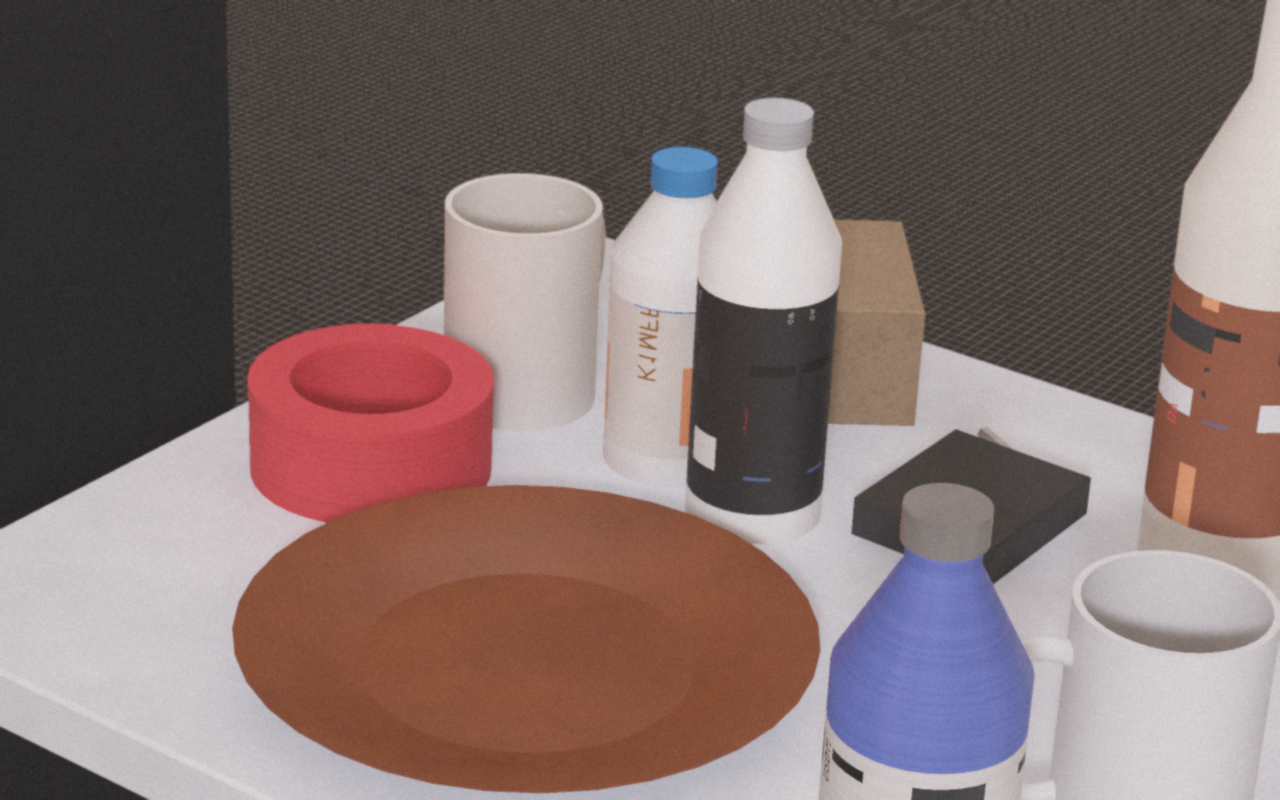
1. What is the depth value of the bottle located at column 656, row 322? (Unit: meters)
1.38 m
2. Checking: how far is the box located at column 995, row 471 from my camera right now? (Unit: meters)
1.40 m
3. I'd like to know the distance between the plate located at column 526, row 639 and the bottle located at column 656, row 322. (Unit: meters)
0.18 m
4. Estimate depth: the spot at column 1202, row 460. (Unit: meters)
1.31 m
5. Can you estimate how far the spot at column 93, row 795 is from the box located at column 995, row 471? (Unit: meters)
0.77 m
6. What's the depth of the spot at column 217, row 727 in this frame? (Unit: meters)
1.22 m
7. Compared with the spot at column 408, row 78, is the plate located at column 526, row 639 closer to the camera? Return a boolean.
true
8. Is the gap between the camera and the spot at column 506, row 544 smaller than 3 m? Return a boolean.
true
